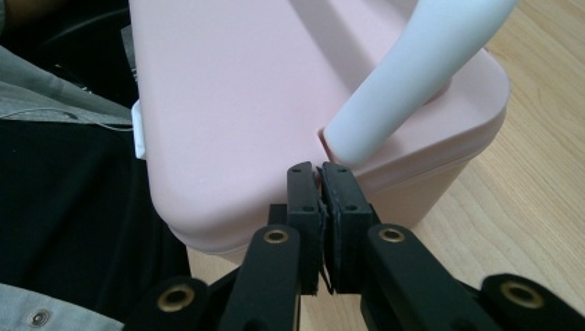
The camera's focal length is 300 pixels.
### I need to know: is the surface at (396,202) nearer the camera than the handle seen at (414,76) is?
no

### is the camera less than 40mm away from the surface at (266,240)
no

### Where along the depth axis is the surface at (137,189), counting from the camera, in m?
From where the picture was taken, the surface at (137,189) is about 0.285m away.

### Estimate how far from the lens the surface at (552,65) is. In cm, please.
The surface at (552,65) is at a depth of 28.9cm.

